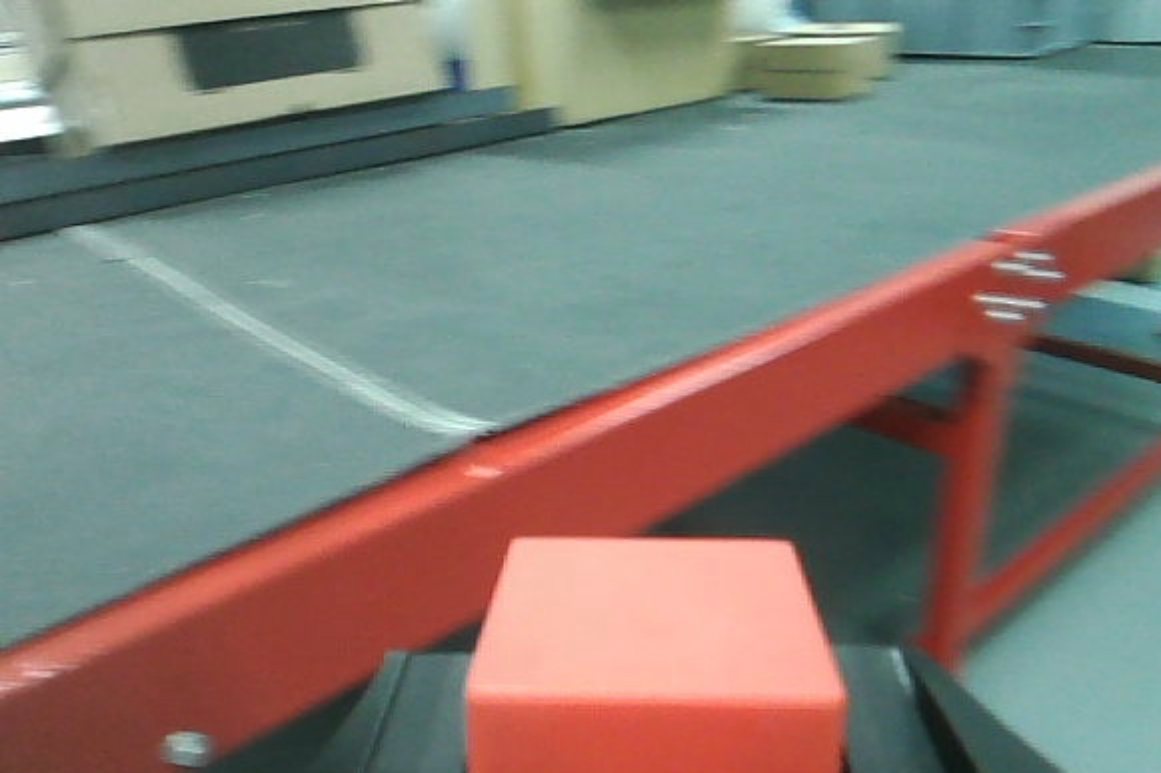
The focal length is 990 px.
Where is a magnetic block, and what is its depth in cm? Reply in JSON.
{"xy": [658, 750], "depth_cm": 8.7}
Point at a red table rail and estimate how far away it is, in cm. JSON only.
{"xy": [600, 470], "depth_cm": 66.3}
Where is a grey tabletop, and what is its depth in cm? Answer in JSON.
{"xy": [600, 222], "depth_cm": 110.5}
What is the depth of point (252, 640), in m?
0.52
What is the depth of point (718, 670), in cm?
8.9
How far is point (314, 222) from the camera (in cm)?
113.5
